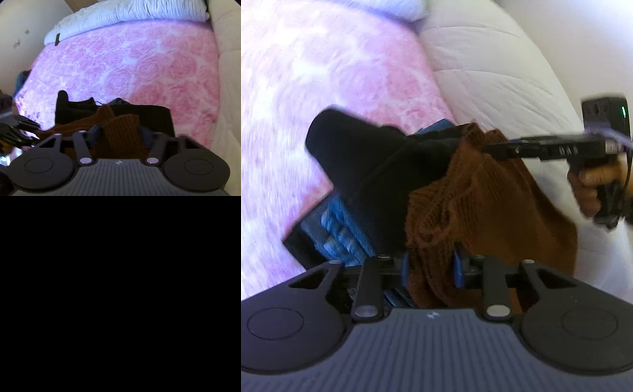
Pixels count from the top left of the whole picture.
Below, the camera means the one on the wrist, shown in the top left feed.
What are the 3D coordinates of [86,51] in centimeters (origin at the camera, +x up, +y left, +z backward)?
(32.9, 21.2, -61.9)

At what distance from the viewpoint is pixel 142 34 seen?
49.3 cm

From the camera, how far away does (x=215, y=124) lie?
0.22 metres

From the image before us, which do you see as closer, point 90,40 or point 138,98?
point 138,98

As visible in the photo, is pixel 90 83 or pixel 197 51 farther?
pixel 90 83

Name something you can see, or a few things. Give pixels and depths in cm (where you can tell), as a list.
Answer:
- black garment (150, 114)
- pink blanket (135, 60): 43.0 cm

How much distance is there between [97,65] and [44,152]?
0.51 metres

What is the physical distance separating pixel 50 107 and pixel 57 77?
0.22 meters

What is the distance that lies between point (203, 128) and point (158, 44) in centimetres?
37.5

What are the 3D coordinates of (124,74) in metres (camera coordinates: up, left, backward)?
(0.117, -0.011, -0.419)

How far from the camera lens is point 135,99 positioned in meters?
0.35

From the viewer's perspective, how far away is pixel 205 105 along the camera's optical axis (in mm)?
257

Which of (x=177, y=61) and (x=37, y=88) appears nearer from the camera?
(x=177, y=61)

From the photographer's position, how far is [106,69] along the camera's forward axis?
470 millimetres

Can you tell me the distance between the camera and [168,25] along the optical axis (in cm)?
45.6

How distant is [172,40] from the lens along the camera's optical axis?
1.324 feet

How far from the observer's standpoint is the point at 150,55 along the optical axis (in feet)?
1.35

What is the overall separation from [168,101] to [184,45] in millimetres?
273
